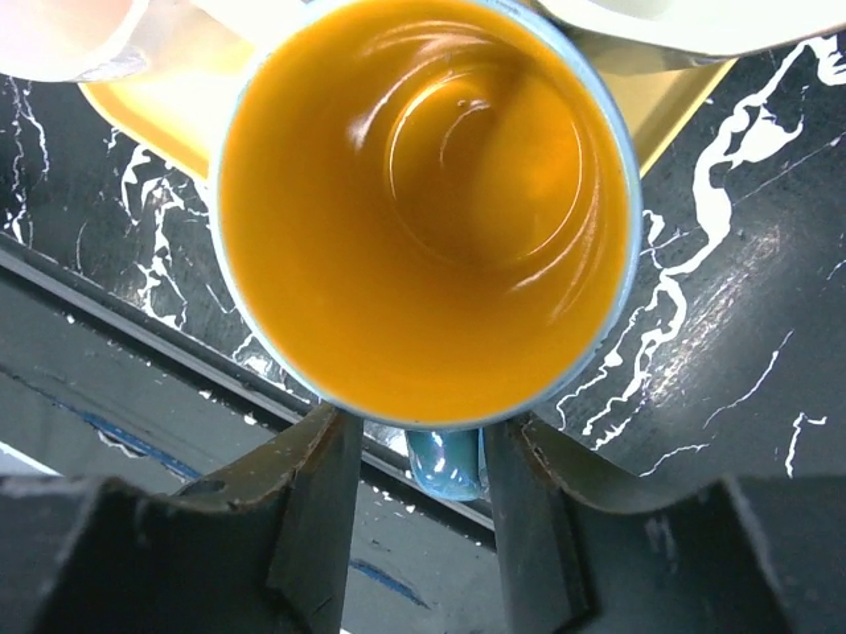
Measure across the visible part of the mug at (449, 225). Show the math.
True size: about 8.3 cm
Endpoints: (250, 64), (596, 345)
Size in pixels = sqrt((596 - 250)^2 + (345 - 64)^2) = 446 px
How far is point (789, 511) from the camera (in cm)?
3.2
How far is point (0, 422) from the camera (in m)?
0.325
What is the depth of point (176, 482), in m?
0.310
